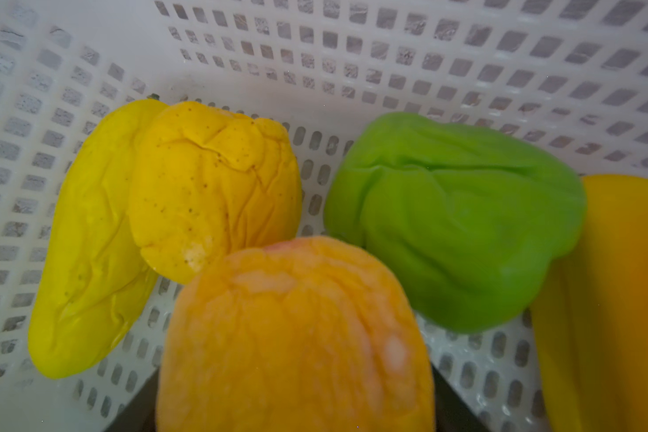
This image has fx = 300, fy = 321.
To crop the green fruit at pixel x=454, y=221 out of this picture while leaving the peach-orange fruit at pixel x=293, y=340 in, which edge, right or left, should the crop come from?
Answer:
right
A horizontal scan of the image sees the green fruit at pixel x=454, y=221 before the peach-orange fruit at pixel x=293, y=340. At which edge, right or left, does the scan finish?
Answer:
left
